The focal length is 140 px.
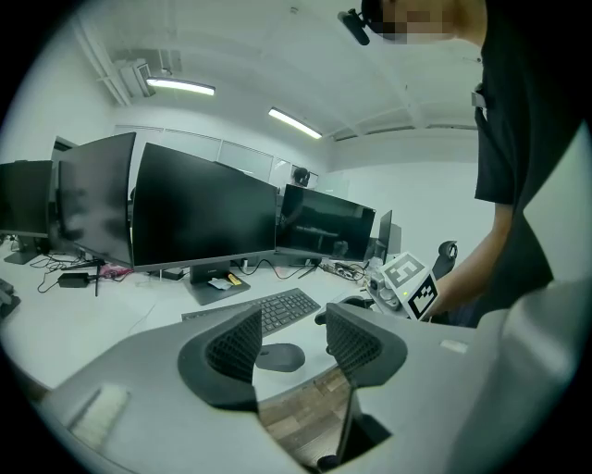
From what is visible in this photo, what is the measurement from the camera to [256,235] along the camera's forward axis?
1.868ft

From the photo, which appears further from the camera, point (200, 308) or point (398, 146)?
point (398, 146)

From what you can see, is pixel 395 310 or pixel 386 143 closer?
pixel 395 310

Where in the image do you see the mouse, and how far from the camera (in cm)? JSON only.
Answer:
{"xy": [280, 356], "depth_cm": 25.4}

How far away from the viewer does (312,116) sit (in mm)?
2810

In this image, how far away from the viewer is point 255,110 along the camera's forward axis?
2.533 meters

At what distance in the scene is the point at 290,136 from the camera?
10.352 feet

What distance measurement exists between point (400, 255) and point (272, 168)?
3.417 m

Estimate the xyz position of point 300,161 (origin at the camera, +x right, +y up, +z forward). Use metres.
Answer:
(0.101, 1.977, 3.446)

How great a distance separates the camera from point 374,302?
0.202m

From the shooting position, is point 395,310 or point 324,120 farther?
point 324,120

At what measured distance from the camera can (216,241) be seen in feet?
1.371

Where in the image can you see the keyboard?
(264, 310)

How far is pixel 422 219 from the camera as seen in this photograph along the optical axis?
2031mm

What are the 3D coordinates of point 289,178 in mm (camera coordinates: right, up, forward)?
(-186, 1474, 3401)

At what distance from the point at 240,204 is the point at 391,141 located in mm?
3766

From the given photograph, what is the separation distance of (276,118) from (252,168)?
4.834ft

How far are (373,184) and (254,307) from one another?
3478mm

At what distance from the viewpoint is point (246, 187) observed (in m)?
0.505
